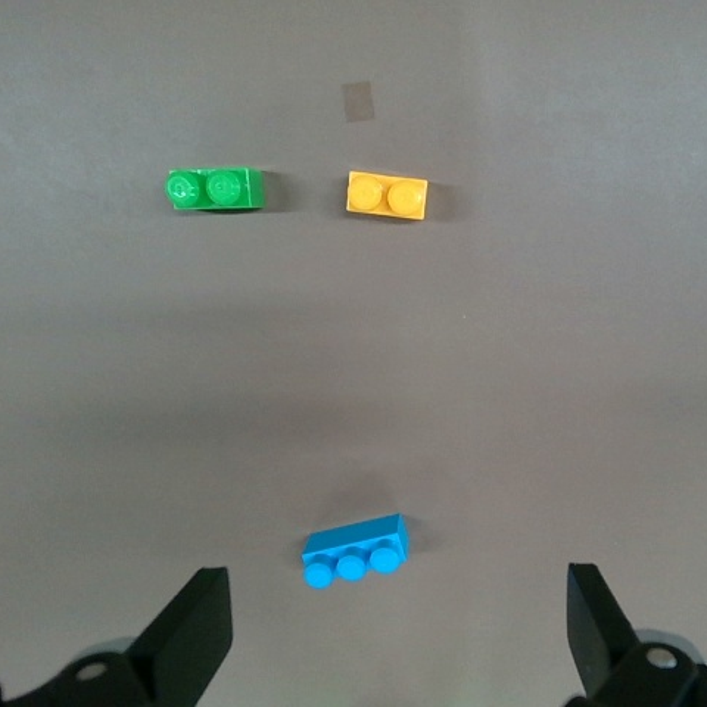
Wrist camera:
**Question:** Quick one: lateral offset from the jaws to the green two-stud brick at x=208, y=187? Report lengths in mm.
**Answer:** Approximately 166 mm left.

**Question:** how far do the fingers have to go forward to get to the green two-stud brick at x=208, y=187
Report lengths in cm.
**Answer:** 28.7 cm from the fingertips.

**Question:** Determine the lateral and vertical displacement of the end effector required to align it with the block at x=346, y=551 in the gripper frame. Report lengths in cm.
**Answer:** It's 7.6 cm left and 15.2 cm down in the gripper's frame.

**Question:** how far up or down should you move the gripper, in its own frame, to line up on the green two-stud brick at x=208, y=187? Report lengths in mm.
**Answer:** Move 170 mm up.

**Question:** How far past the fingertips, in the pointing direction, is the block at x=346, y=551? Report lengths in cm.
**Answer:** Something like 36.4 cm.

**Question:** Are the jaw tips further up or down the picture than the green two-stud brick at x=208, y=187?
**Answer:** In the picture, the jaw tips appear further down.

